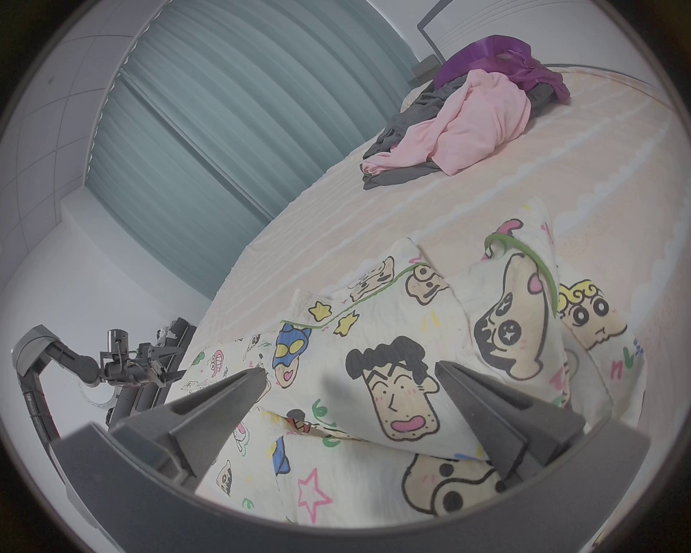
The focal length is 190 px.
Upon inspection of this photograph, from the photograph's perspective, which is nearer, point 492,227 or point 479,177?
point 492,227

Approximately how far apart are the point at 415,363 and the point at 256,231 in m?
1.798

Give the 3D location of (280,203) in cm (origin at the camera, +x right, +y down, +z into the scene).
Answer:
(-54.6, -61.9, 147.5)

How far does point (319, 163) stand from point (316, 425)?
154.0cm

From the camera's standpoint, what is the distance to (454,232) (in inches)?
5.71

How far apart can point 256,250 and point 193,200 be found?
120.7 cm

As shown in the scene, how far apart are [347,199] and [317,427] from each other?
0.402m

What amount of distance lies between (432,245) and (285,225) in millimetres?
698

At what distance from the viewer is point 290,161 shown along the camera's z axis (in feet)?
4.159

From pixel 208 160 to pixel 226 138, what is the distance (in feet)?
0.821

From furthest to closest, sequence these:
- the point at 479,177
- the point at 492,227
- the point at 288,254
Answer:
the point at 288,254 → the point at 479,177 → the point at 492,227

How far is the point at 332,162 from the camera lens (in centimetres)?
128.9

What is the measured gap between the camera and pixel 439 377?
0.255ft

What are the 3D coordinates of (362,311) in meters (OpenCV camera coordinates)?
(0.013, 0.026, 0.137)

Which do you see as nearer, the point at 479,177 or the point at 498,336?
the point at 498,336

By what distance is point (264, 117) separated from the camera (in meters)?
1.036

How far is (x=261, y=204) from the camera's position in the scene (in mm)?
1468

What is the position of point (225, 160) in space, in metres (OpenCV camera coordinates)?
(-0.972, -0.945, 1.203)

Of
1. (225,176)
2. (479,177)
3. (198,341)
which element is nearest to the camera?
(479,177)

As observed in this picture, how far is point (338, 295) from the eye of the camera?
0.633 ft

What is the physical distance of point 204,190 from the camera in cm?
132.0

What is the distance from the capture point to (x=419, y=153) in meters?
0.231

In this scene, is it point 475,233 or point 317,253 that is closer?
point 475,233
